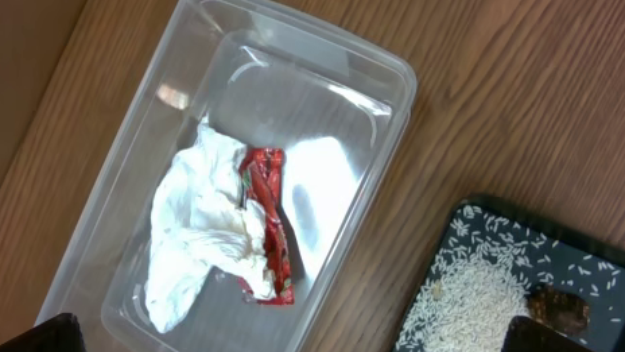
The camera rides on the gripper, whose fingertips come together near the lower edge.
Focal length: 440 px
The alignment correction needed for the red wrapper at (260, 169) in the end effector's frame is 2.9 cm left and 8.2 cm down.
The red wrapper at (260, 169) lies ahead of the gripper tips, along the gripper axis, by 28.5 cm.
